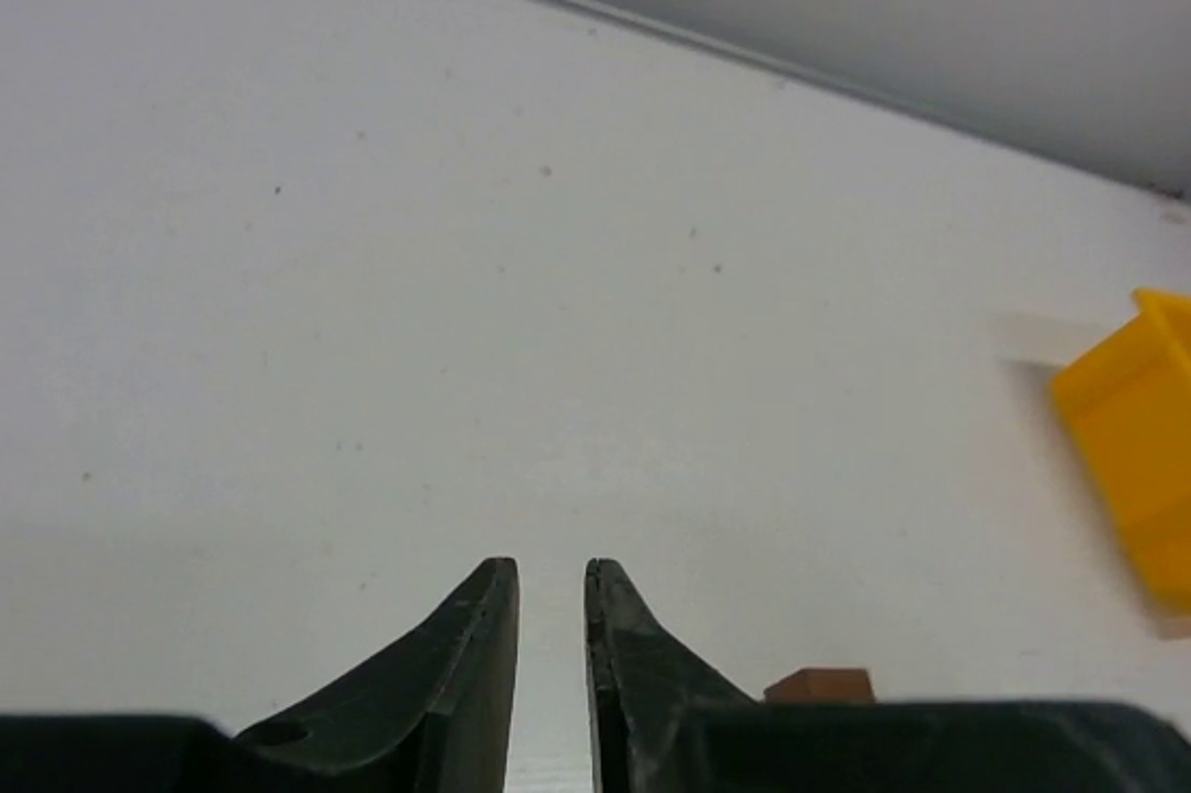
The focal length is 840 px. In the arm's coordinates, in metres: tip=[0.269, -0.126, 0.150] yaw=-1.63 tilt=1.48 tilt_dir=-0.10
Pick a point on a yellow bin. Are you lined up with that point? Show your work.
Yellow bin: pixel (1157, 407)
Where the gripper would land if it went straight down: (399, 779)
Gap right in the picture ≈ 0.377 m
Gap up in the picture ≈ 0.214 m
Picture right, in the arm's axes = (cos(yaw), sin(yaw)) = (cos(-1.63), sin(-1.63)) = (-0.059, -0.998)
Picture up, in the arm's axes = (-sin(yaw), cos(yaw)) = (0.998, -0.059)
Move = gap right · picture right + gap up · picture up = 0.377 · (-0.059, -0.998) + 0.214 · (0.998, -0.059) = (0.191, -0.389) m
New position = tip + move = (0.269, -0.126) + (0.191, -0.389) = (0.460, -0.515) m
Length of the move = √(0.191² + (-0.389)²) = 0.433 m
Lined up (within 0.02 m)? 0.433 ≥ 0.02, so no
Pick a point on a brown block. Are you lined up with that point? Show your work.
Brown block: pixel (811, 685)
Where the gripper would land if it went straight down: (399, 779)
Gap right in the picture ≈ 0.135 m
Gap up in the picture ≈ 0.035 m
Picture right, in the arm's axes = (cos(yaw), sin(yaw)) = (cos(-1.63), sin(-1.63)) = (-0.059, -0.998)
Picture up, in the arm's axes = (-sin(yaw), cos(yaw)) = (0.998, -0.059)
Move = gap right · picture right + gap up · picture up = 0.135 · (-0.059, -0.998) + 0.035 · (0.998, -0.059) = (0.027, -0.137) m
New position = tip + move = (0.269, -0.126) + (0.027, -0.137) = (0.296, -0.263) m
Length of the move = √(0.027² + (-0.137)²) = 0.140 m
Lined up (within 0.02 m)? 0.140 ≥ 0.02, so no
